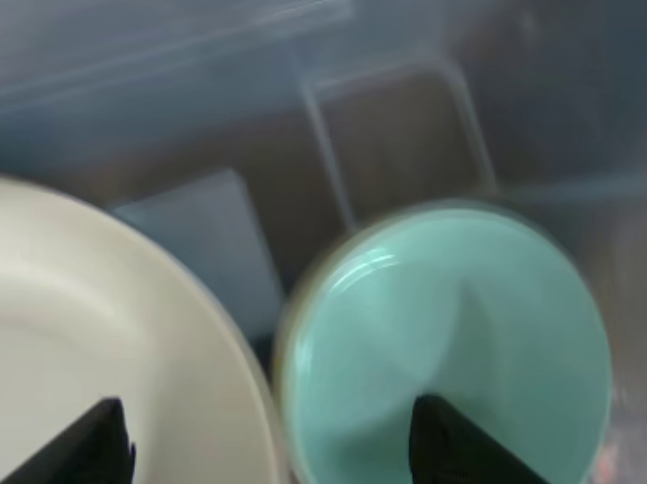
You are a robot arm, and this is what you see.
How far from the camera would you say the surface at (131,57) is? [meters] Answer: 0.150 meters.
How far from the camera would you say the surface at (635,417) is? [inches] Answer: 11.8 inches.
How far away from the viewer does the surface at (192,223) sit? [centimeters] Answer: 24.1 centimeters.
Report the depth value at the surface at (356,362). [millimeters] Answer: 239 millimeters.
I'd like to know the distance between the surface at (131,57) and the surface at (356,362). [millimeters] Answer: 151 millimeters.
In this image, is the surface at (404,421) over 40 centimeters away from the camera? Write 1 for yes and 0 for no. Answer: 0
